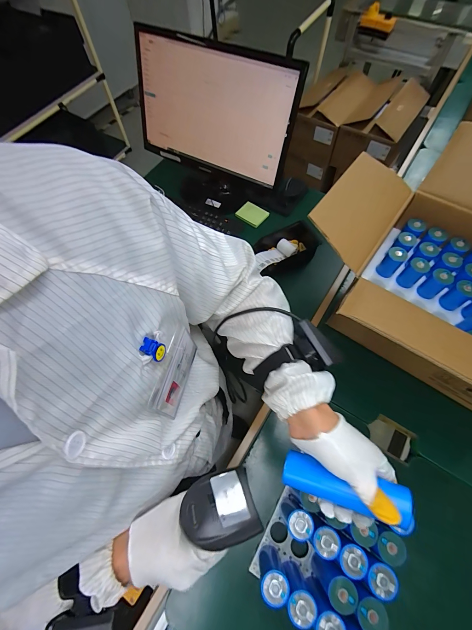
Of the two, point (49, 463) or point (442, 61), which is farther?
point (442, 61)

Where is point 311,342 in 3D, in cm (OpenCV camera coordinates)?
(9.1, 3.4, 33.6)

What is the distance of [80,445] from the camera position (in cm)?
21.7

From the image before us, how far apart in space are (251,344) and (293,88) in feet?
1.945

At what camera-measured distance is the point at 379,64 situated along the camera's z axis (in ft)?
5.308

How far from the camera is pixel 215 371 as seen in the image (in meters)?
0.421

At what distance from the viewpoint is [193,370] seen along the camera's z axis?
40.8 centimetres

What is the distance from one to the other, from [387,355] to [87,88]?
7.037 feet

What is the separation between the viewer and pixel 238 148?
0.770m

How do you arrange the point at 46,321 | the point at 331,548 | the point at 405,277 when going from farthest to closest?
the point at 405,277
the point at 331,548
the point at 46,321

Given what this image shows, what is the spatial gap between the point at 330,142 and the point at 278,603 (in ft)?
5.447

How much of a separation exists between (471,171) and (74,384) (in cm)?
87.4

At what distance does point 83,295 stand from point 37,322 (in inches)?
1.41

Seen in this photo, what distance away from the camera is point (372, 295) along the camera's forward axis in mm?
490

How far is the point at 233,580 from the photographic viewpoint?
1.633 feet

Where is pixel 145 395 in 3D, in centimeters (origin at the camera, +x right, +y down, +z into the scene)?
(-8.7, 7.7, 26.7)

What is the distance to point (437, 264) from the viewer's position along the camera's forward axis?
1.877ft

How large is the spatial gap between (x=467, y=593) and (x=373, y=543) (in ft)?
0.724

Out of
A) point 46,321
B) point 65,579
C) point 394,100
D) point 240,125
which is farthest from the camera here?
point 394,100

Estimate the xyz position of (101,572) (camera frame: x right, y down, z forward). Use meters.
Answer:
(-0.140, 0.267, 0.291)

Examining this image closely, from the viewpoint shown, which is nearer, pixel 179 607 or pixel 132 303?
pixel 132 303

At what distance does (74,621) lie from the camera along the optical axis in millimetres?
294

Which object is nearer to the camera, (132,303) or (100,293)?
(100,293)
